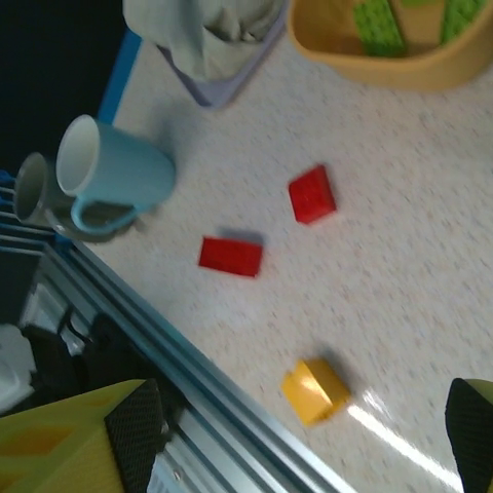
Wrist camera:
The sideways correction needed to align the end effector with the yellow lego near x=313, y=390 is 1.0 centimeters to the right.
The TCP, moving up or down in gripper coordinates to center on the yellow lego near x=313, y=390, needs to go 15.3 centimeters down.
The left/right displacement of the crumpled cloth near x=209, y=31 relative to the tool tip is 9.0 centimeters to the left.
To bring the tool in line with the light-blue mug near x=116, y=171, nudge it left.
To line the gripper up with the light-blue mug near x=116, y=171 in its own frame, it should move 18.9 centimeters to the left and 3.6 centimeters down.
